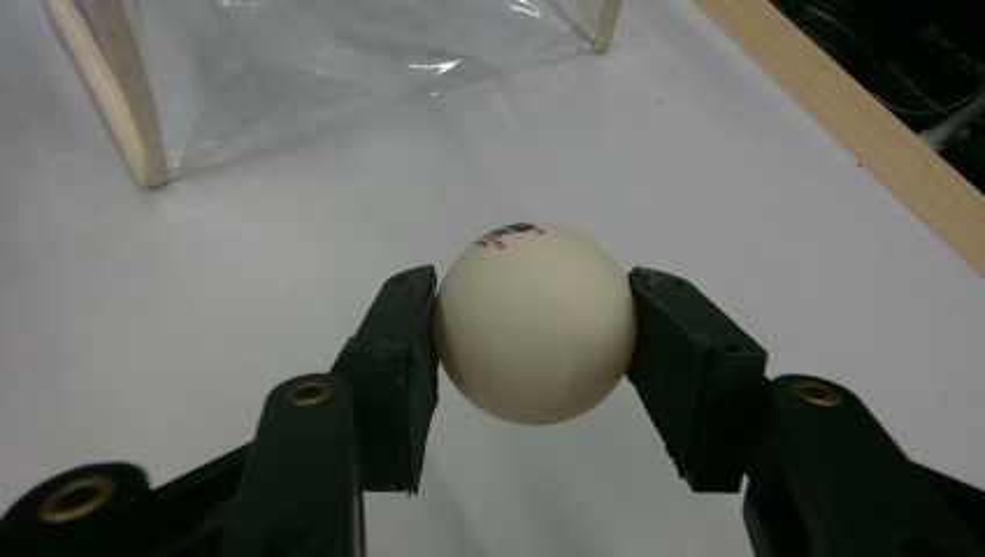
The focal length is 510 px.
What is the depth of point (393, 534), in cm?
16.2
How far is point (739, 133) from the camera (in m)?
0.276
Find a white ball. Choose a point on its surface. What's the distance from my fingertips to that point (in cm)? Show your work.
Where the fingertips would meet: at (531, 307), depth ~ 11.2 cm
White ball: at (535, 316), depth ~ 7.2 cm
Ahead = object depth - fingertip depth = 7.2 - 11.2 = -4.0 cm
Right of the fingertips ~ -0.3 cm
Down from the fingertips ~ -0.1 cm
Total distance = sqrt(ahead**2 + right**2 + down**2) = sqrt((-4.0)**2 + (-0.3)**2 + (-0.1)**2) = 4.0 cm
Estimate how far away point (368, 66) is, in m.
0.253
